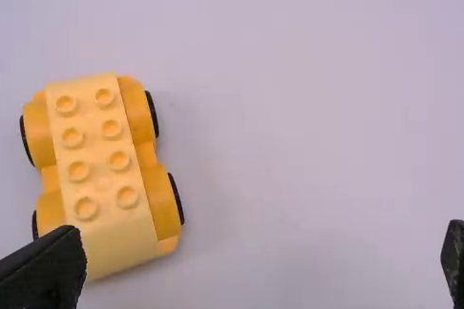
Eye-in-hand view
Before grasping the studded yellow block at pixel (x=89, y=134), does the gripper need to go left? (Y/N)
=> Y
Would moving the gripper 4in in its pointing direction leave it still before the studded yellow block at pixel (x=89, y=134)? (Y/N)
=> N
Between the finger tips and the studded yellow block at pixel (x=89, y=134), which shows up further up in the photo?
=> the studded yellow block at pixel (x=89, y=134)
